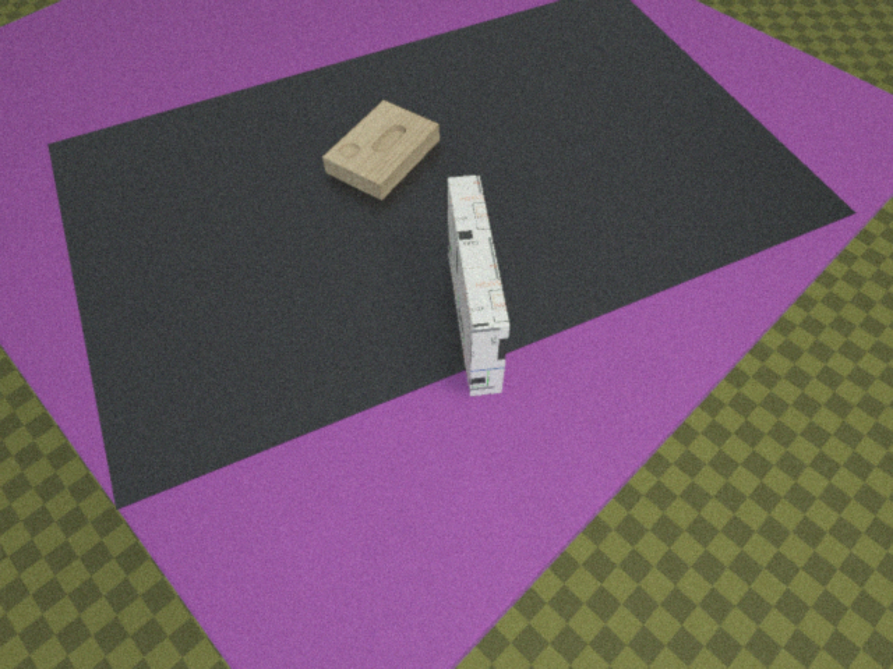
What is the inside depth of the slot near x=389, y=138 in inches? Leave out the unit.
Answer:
0.3
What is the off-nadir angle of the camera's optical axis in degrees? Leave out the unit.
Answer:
33
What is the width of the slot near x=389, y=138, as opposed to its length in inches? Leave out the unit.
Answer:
0.6
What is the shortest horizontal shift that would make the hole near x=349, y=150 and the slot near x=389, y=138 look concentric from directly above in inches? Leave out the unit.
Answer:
1.4
